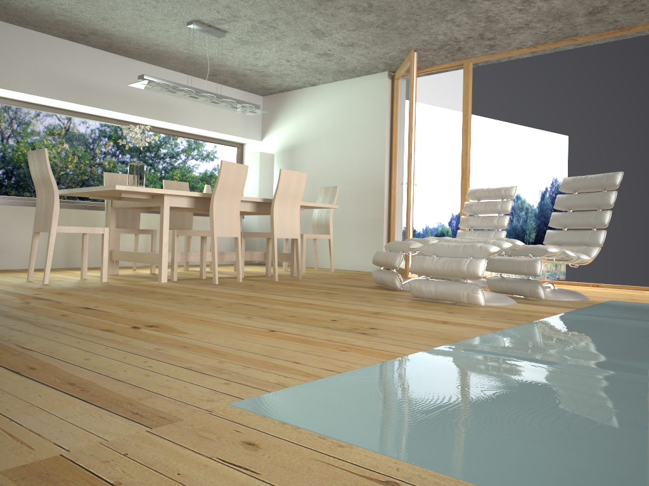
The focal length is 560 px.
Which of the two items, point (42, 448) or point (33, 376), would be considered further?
point (33, 376)

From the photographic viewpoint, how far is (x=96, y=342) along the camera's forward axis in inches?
80.9

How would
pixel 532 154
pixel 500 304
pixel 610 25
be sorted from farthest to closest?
1. pixel 532 154
2. pixel 610 25
3. pixel 500 304

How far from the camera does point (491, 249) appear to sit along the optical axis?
3.51 m

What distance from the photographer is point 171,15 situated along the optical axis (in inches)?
207

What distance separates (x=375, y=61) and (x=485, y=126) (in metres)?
1.46

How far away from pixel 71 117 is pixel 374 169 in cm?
362

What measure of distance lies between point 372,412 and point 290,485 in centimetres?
43

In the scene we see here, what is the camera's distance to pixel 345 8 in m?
5.00

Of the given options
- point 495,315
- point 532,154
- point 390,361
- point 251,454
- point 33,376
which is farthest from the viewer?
point 532,154

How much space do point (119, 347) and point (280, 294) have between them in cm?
197

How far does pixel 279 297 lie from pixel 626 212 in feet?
11.5

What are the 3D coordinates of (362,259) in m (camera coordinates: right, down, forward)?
(0.48, 0.41, 6.98)

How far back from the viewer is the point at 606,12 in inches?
194

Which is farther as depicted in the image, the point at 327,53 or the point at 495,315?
the point at 327,53

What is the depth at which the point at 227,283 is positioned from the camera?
471 centimetres

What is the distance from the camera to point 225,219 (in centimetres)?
475

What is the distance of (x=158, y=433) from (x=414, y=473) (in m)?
0.52

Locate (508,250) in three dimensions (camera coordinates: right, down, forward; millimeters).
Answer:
(1264, 170, 3857)

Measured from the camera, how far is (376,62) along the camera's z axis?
6.50 m

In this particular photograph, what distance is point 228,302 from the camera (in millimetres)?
3393

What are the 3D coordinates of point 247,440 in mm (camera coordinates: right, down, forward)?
(-153, 427, 1115)

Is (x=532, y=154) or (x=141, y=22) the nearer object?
(x=141, y=22)
